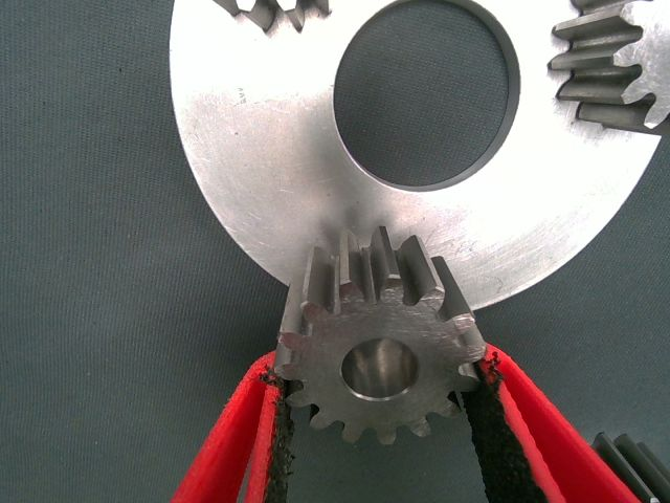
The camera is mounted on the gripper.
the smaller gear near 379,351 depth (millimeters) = 85
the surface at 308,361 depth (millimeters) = 78
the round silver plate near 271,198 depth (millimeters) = 116
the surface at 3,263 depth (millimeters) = 130
